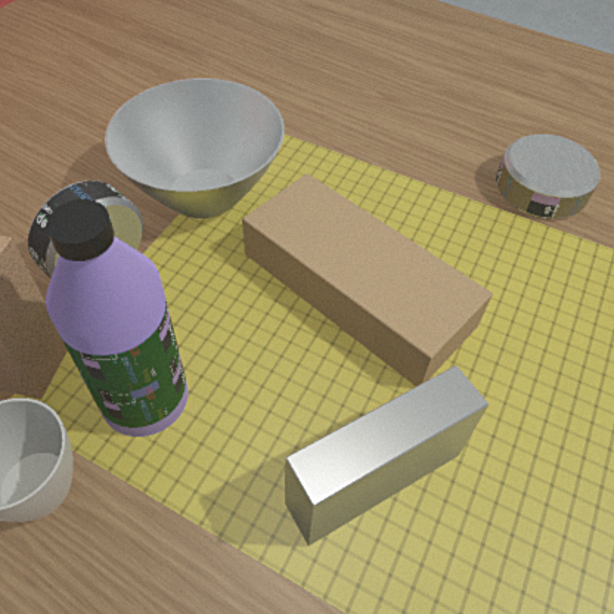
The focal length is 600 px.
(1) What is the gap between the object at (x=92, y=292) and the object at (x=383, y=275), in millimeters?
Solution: 111
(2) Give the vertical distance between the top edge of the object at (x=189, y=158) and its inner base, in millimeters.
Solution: 72
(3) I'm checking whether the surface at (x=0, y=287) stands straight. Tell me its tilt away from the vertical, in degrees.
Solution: 0
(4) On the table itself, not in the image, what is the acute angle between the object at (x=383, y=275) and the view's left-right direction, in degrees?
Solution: 43
